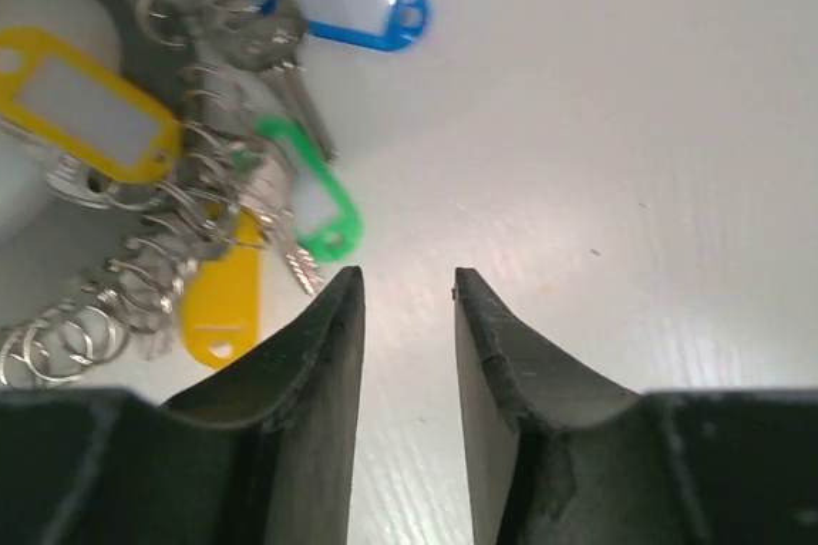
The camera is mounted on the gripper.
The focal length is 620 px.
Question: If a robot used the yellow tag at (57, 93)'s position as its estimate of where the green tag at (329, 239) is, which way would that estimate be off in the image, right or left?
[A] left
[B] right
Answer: A

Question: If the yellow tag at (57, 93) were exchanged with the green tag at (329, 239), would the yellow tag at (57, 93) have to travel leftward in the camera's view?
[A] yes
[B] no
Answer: B

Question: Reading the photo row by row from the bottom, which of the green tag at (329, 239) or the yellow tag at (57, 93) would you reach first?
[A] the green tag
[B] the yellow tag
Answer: A

